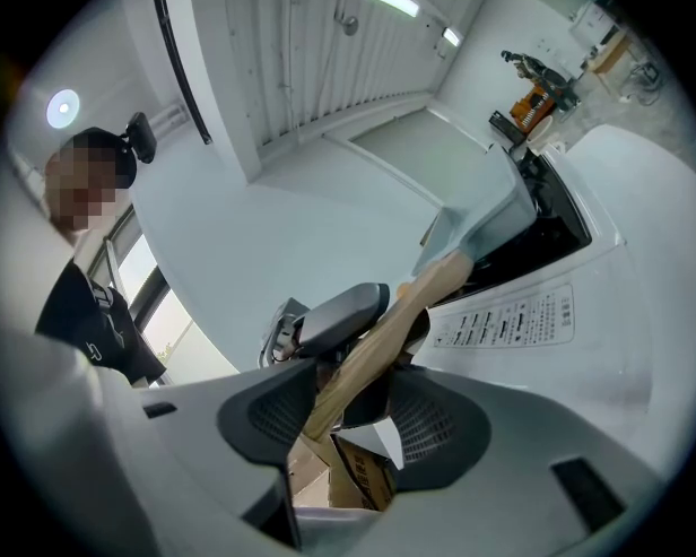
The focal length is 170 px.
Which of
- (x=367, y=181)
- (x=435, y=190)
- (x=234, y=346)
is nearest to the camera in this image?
(x=234, y=346)

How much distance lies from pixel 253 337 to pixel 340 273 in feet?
2.55

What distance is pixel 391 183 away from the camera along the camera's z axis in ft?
5.37

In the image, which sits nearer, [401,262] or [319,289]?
[319,289]

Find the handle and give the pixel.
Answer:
(408, 313)

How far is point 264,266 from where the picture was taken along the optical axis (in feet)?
4.00

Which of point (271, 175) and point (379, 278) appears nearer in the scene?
point (379, 278)

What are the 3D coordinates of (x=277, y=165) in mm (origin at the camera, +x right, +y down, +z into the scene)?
(-743, -1175, 1512)

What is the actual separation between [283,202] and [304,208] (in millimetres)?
207

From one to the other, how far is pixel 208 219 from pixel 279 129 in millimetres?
1229

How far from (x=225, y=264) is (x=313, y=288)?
73.7 centimetres

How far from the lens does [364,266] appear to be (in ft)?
4.34

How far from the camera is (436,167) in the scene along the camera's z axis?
7.044 ft

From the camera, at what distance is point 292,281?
3.992 feet

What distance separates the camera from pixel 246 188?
4.557 feet

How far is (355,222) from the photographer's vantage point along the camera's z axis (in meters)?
1.43

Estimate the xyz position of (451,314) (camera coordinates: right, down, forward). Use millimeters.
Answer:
(109, 39, 161)

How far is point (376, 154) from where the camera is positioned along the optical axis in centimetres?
201.7
